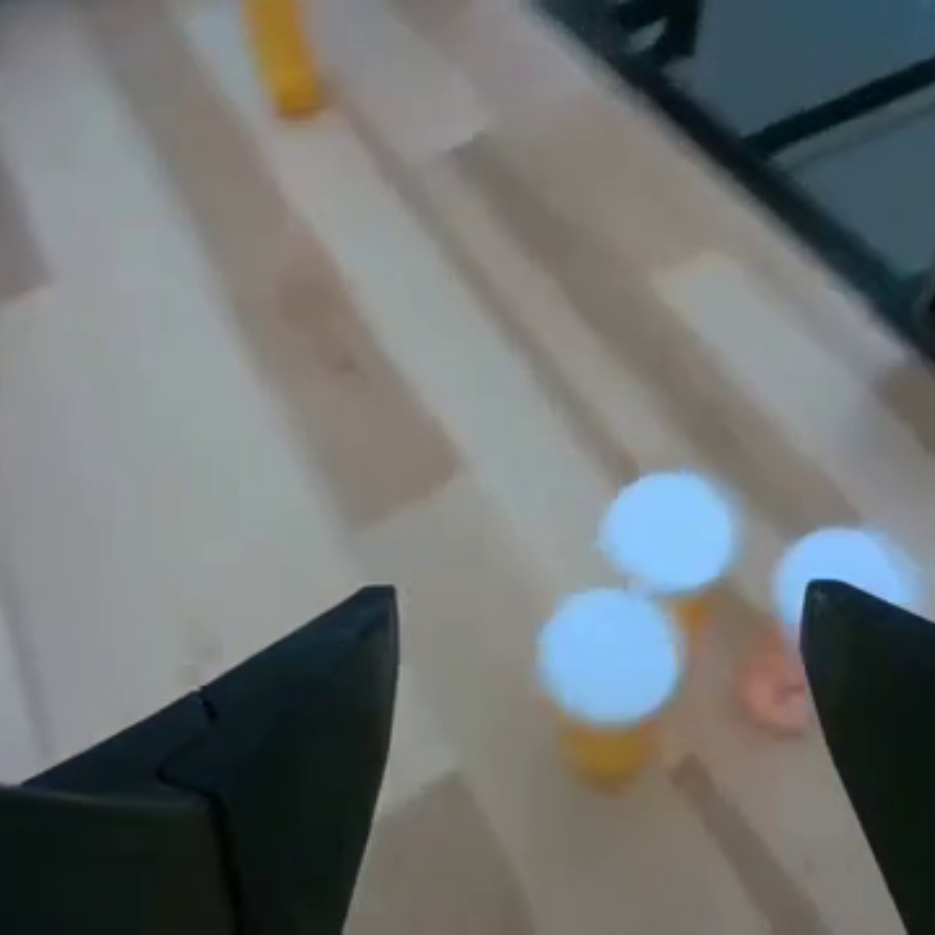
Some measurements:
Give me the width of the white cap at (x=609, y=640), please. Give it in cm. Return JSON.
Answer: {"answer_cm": 2.6}
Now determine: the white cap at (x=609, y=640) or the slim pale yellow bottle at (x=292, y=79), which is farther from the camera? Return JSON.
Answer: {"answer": "slim pale yellow bottle"}
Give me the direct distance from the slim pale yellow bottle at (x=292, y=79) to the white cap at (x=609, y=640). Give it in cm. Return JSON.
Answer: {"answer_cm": 27.9}
